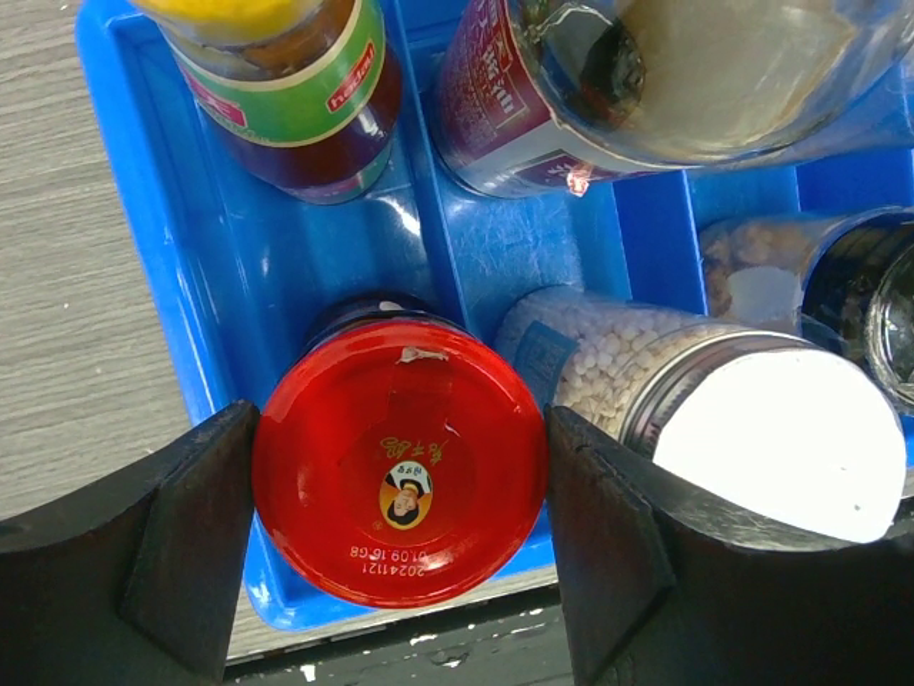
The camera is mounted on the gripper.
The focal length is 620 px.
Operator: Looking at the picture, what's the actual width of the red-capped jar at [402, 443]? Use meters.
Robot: Somewhere near 0.063 meters.
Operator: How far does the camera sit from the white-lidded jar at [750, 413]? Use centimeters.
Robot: Roughly 12.3 centimeters.
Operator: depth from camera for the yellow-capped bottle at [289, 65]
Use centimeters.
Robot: 9.3 centimeters or so.
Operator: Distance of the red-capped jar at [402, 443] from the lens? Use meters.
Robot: It's 0.133 meters away.
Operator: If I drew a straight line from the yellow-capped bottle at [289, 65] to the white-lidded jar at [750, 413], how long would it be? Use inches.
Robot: Looks like 4.2 inches.
